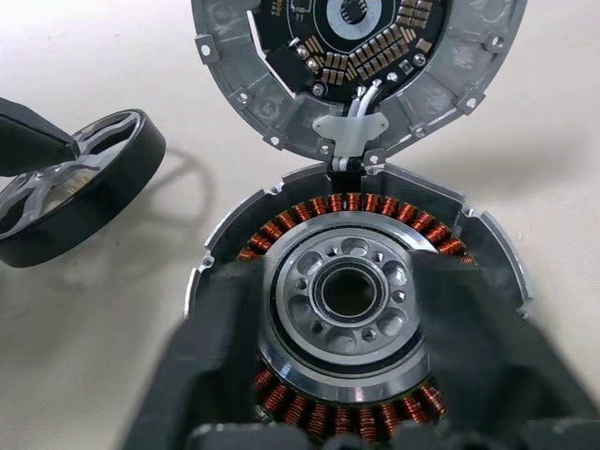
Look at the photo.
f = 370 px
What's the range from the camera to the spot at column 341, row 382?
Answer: approx. 3.6 inches
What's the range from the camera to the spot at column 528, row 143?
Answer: approx. 6.4 inches
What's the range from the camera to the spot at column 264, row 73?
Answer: approx. 4.4 inches
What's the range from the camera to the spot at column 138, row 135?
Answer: approx. 5.8 inches
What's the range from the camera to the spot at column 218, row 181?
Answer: approx. 7.3 inches
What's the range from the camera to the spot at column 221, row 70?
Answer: approx. 4.3 inches
